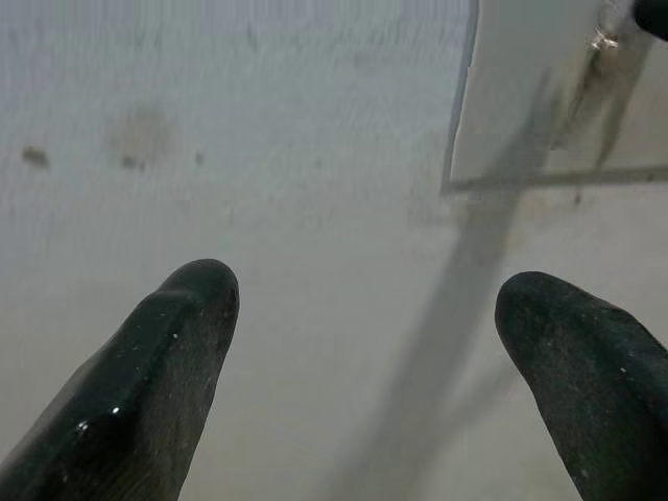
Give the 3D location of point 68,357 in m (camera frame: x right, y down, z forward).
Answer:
(-0.142, 0.057, 0.223)

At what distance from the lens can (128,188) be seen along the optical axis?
19.2 cm

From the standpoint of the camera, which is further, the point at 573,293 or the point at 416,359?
the point at 416,359

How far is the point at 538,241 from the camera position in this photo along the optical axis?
0.273 metres

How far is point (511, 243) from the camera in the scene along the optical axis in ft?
0.882

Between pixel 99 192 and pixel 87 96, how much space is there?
0.041 metres

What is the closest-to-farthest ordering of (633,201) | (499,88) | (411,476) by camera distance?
1. (499,88)
2. (633,201)
3. (411,476)

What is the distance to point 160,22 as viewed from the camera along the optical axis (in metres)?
0.166

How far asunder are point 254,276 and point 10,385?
138 millimetres

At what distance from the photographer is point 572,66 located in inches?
8.64

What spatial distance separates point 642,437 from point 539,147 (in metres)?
0.209

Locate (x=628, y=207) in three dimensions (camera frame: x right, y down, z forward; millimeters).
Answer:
(191, -28, 279)

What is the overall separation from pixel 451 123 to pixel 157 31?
0.463 feet

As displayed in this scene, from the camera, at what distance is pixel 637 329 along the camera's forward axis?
71 millimetres

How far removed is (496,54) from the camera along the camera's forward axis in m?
0.207

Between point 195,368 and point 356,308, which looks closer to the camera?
point 195,368

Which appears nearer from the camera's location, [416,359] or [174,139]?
[174,139]

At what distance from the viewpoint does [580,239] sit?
28.2 centimetres

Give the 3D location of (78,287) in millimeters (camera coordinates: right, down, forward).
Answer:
(-127, 19, 207)

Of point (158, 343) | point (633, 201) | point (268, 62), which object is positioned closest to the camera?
point (158, 343)

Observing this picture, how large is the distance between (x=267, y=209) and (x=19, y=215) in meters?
0.108

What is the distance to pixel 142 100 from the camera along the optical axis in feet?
0.580
